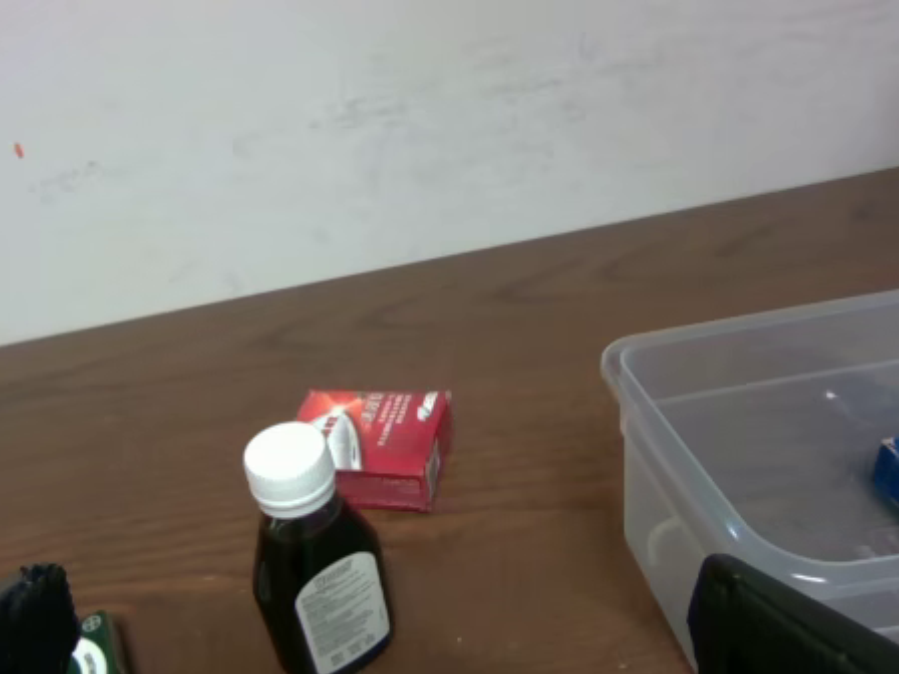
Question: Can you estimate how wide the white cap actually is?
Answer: Approx. 2.9 cm

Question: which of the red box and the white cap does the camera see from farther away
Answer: The red box

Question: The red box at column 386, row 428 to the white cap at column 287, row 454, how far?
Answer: Approx. 13.4 cm

